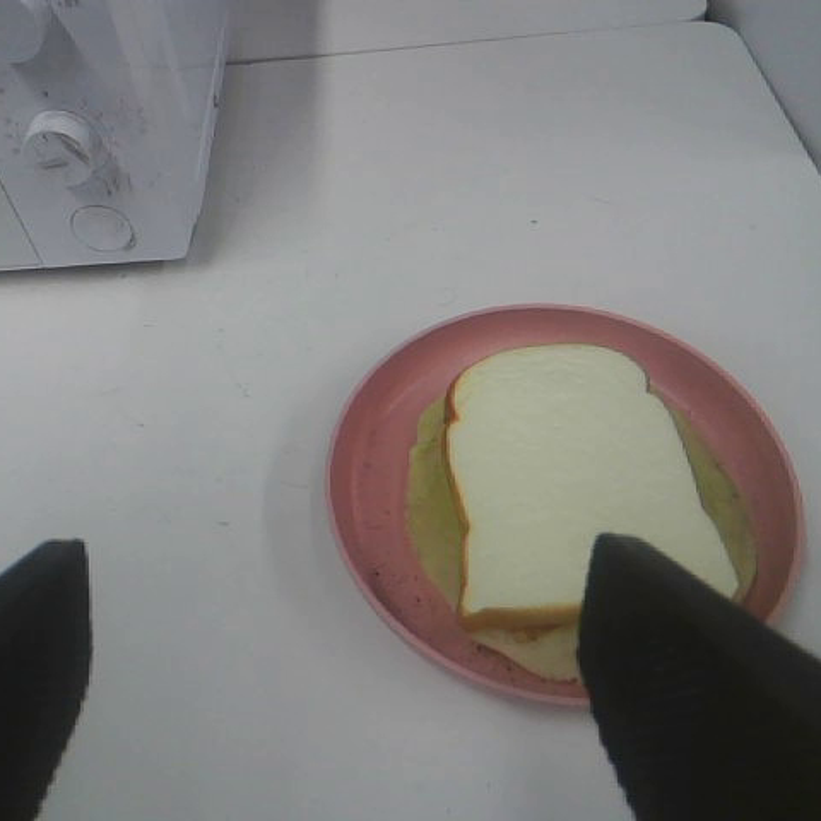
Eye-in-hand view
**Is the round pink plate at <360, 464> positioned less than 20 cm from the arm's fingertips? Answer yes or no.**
no

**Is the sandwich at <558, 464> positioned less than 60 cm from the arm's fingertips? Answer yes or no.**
yes

